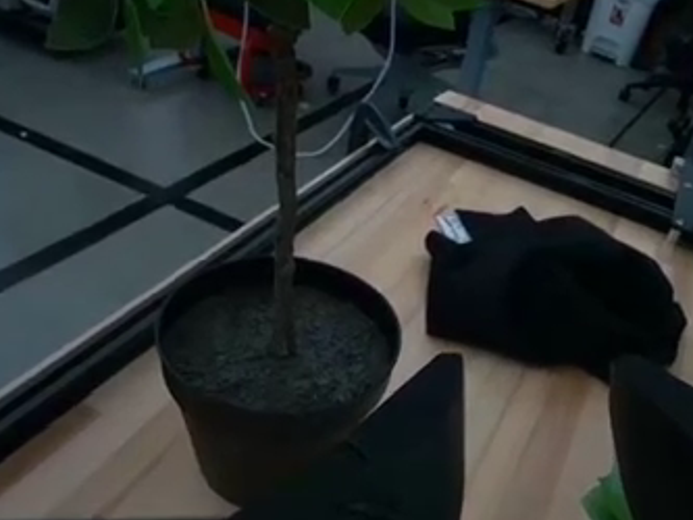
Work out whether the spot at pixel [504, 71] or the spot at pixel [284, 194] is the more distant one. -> The spot at pixel [504, 71]
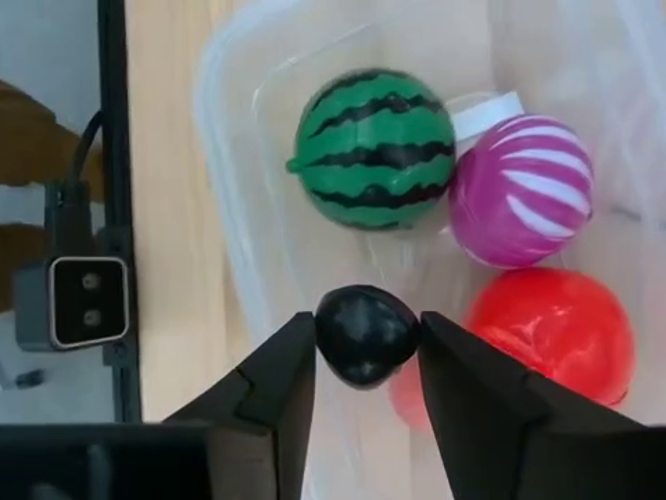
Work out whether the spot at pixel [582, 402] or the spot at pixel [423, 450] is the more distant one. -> The spot at pixel [423, 450]
